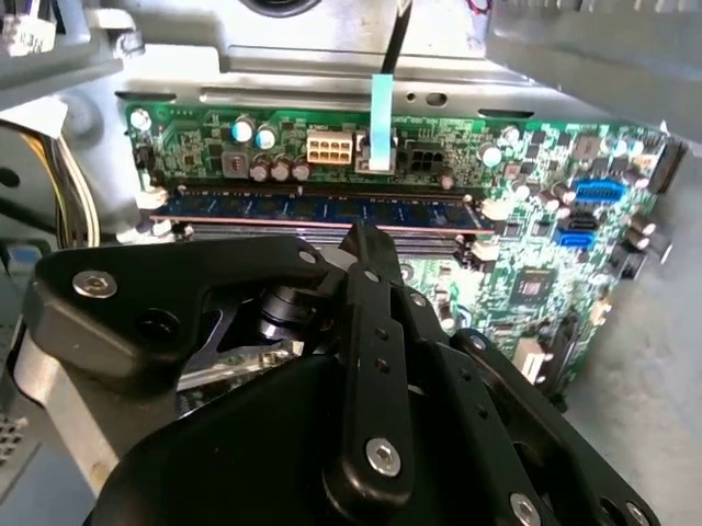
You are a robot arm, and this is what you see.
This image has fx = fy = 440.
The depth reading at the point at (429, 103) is 19.3 centimeters.
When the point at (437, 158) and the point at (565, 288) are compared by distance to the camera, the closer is the point at (437, 158).
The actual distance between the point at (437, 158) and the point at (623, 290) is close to 13.5 centimeters.
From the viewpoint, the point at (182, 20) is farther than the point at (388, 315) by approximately 7.2 centimeters.
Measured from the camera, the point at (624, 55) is 9.5 centimeters away.
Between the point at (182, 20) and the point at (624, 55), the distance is 16.0 centimeters.
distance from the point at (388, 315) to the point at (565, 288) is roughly 17.3 centimeters
